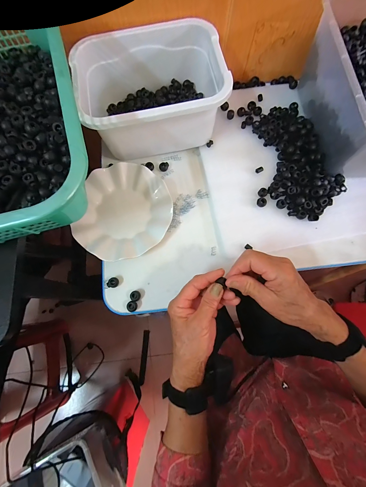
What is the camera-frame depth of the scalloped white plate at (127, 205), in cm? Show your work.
Edge pixels: (70, 225), (169, 224)
True span across the view ≈ 18.4 cm
Apparent span = sqrt((169 - 70)^2 + (225 - 224)^2) = 99 px
Focal length ≈ 210 px
Distance = focal length * true span / apparent span = 210 * 18.4 / 99 = 39.0 cm
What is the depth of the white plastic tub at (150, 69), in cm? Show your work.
Edge pixels: (76, 105), (231, 74)
True span across the view ≈ 29.5 cm
Apparent span = sqrt((231 - 76)^2 + (105 - 74)^2) = 158 px
Distance = focal length * true span / apparent span = 210 * 29.5 / 158 = 39.2 cm
